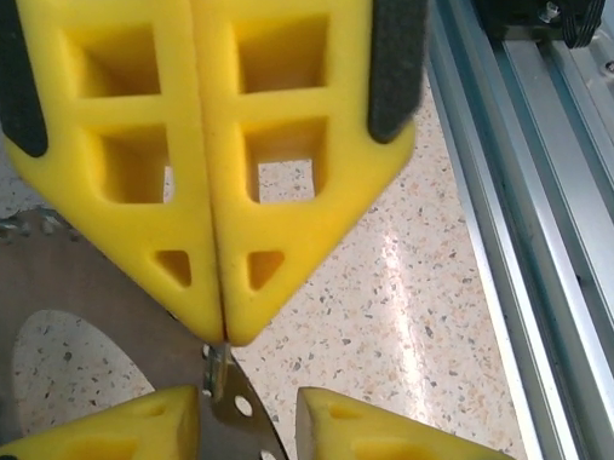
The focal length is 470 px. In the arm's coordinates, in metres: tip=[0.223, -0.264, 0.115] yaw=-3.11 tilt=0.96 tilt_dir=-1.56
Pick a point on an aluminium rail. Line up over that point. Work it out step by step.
Aluminium rail: pixel (532, 193)
Where the gripper would land: (246, 415)
Gap right in the picture ~ 0.151 m
Gap up in the picture ~ 0.125 m
Picture right, in the arm's axes = (cos(yaw), sin(yaw)) = (cos(-3.11), sin(-3.11)) = (-1.000, -0.032)
Picture up, in the arm's axes = (-sin(yaw), cos(yaw)) = (0.032, -1.000)
Move = gap right * picture right + gap up * picture up = 0.151 * (-1.000, -0.032) + 0.125 * (0.032, -1.000) = (-0.147, -0.130) m
New position = tip + move = (0.223, -0.264) + (-0.147, -0.130) = (0.076, -0.394) m
Distance to move = sqrt((-0.147)**2 + (-0.130)**2) = 0.196 m
Lined up before the move (within 0.02 m)? 0.196 >= 0.02, so no
